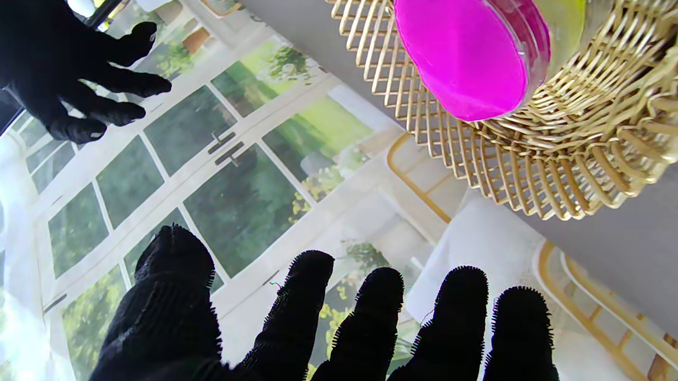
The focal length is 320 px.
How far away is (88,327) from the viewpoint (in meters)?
0.597

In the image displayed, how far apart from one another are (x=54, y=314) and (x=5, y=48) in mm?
628

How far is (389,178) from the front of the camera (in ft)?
1.860

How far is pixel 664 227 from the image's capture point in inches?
9.88

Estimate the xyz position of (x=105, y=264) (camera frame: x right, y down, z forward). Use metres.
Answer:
(-0.493, 0.156, 0.647)

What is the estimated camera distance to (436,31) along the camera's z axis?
0.164 m

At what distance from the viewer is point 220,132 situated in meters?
0.707

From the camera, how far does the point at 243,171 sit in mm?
653

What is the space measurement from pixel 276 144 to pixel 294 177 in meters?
0.092

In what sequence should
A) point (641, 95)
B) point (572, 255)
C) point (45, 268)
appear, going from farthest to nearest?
1. point (45, 268)
2. point (572, 255)
3. point (641, 95)

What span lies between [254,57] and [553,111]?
2.311 ft

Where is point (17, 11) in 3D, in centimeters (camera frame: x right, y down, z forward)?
(-25.5, -14.2, 24.8)

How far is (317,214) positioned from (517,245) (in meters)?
0.319

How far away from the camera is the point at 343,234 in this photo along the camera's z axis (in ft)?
1.808

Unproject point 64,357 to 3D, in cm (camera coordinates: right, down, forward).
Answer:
(-54.2, 32.7, 58.4)

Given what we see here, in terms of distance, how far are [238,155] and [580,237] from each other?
583 mm

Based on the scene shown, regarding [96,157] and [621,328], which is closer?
[621,328]

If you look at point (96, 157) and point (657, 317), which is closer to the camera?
point (657, 317)

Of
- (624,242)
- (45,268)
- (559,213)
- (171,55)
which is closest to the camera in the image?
(559,213)

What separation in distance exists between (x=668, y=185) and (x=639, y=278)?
0.533 feet

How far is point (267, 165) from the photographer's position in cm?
64.6

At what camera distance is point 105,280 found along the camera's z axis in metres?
0.631

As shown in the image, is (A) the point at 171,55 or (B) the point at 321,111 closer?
(B) the point at 321,111
